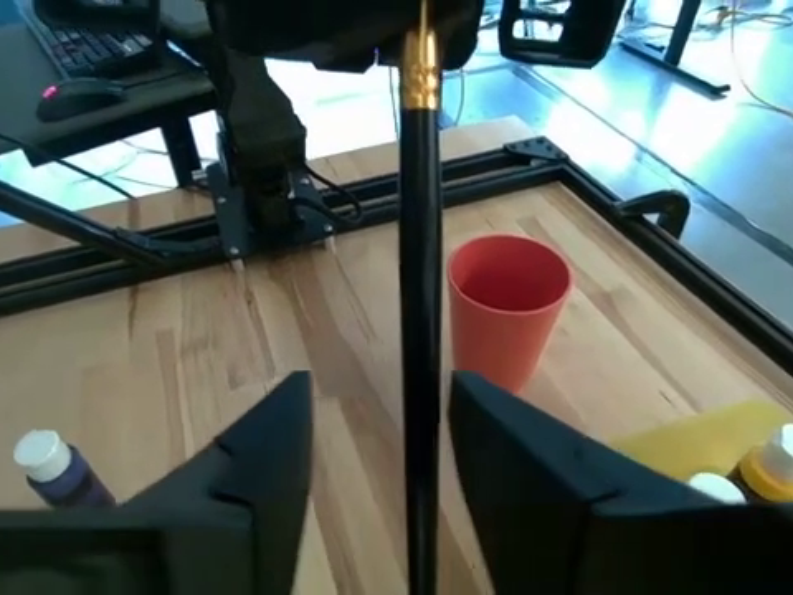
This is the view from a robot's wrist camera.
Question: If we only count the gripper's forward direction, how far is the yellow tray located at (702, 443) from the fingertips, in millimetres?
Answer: 199 mm

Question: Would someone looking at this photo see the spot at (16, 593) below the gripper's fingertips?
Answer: Yes

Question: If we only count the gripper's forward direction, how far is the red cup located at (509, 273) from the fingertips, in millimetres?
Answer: 305 mm

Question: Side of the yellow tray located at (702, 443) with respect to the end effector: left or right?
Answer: Right

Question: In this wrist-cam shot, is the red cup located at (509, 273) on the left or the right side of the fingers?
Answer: Right

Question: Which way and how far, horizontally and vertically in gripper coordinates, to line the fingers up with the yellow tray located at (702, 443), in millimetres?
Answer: Right by 230 mm, then down by 158 mm

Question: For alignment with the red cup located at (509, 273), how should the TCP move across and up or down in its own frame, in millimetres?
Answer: Right by 124 mm, then down by 75 mm

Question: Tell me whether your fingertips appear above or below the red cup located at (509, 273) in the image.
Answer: Below

